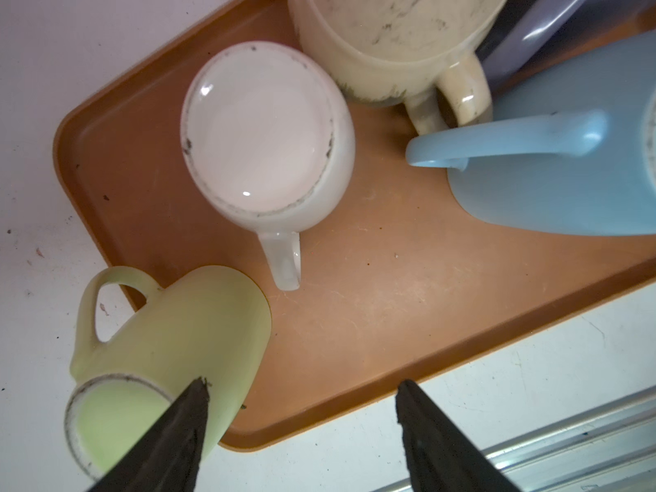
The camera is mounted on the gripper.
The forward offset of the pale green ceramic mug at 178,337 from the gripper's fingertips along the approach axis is 0.033 m.
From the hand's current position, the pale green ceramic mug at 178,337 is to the left.
